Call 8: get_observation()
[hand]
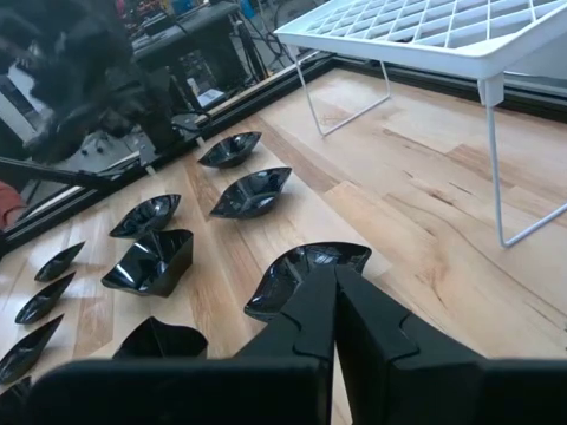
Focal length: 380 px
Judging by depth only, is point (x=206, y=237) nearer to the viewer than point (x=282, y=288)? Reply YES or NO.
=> NO.
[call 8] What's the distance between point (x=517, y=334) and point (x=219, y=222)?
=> That's roughly 353 mm.
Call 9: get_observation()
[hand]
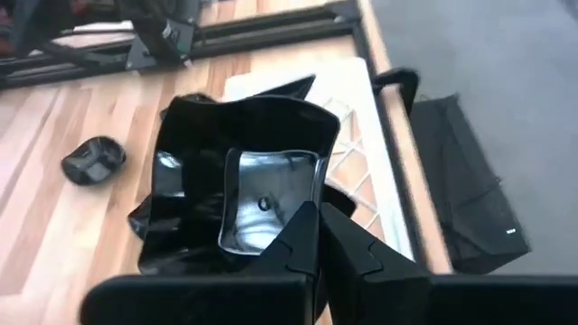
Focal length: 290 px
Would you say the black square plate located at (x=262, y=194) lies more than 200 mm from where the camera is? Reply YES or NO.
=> NO.
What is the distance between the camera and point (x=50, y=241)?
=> I'd say 417 mm.
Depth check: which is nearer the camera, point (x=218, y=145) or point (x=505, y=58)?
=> Looks like point (x=218, y=145).
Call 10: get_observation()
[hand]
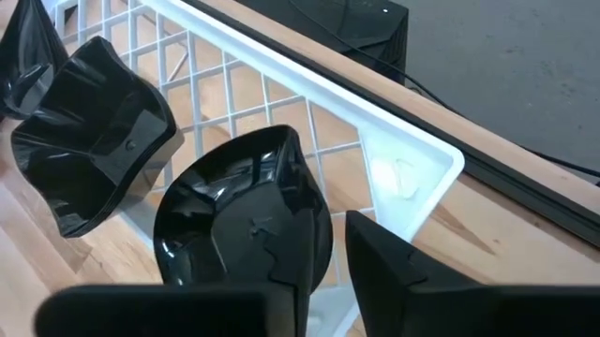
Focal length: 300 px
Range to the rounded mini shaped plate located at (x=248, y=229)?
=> Its depth is about 140 mm.
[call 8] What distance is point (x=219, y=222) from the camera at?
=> Its depth is about 493 mm.
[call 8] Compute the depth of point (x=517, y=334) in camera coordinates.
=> I'd say 232 mm.
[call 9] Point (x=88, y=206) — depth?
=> Looks like 438 mm.
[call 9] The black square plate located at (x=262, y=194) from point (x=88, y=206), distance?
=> Approximately 428 mm.
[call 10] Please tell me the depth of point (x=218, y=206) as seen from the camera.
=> 146 mm.
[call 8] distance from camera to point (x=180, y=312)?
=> Estimated at 390 mm.
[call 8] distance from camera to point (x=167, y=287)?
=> Roughly 420 mm from the viewpoint.
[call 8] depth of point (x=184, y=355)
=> 321 mm.
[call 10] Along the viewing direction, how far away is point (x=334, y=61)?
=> 328 mm from the camera.
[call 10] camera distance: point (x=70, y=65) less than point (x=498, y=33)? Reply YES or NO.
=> YES.
